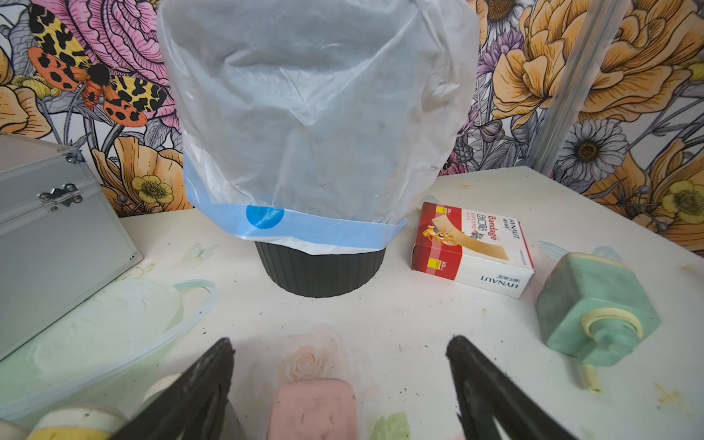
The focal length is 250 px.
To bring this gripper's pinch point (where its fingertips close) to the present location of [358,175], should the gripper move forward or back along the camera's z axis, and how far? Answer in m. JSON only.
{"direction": "forward", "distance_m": 0.108}

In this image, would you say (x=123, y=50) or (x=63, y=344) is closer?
(x=63, y=344)

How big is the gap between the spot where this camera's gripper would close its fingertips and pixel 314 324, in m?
0.198

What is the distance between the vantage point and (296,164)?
0.183 metres

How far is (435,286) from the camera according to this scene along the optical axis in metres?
0.318

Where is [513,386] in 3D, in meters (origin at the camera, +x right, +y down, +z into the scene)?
(0.047, 0.045, 0.068)

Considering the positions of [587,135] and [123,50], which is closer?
[123,50]

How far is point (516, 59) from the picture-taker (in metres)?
0.480

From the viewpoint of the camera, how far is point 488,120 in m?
0.535

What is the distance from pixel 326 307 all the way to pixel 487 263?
19.7 cm

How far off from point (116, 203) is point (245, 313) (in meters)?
0.359

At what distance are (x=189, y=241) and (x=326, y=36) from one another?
37.5cm

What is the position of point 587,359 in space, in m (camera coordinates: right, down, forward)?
(0.220, 0.124, 0.224)

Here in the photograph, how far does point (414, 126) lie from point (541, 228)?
351mm

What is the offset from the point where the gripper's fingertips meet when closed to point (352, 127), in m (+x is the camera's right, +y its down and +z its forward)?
(0.006, -0.107, 0.078)

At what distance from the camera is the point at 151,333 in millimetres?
273

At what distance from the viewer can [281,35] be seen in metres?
0.141

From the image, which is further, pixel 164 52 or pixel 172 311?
pixel 172 311

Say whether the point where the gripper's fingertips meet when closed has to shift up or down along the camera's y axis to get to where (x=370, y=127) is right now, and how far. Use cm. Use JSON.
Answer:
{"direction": "up", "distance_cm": 10.9}

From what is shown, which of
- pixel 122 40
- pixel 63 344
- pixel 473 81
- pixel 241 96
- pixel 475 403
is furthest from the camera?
pixel 122 40

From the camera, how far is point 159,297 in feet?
1.020

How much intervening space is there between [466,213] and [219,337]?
1.168ft

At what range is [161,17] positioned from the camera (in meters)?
0.168

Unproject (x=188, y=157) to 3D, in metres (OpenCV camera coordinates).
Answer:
(-0.174, -0.058, 0.277)

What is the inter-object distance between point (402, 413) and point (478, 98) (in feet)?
1.728

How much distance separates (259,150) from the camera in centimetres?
18.3

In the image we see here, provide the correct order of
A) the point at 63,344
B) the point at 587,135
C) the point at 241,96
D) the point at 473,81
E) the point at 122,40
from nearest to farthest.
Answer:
the point at 241,96 < the point at 473,81 < the point at 63,344 < the point at 122,40 < the point at 587,135
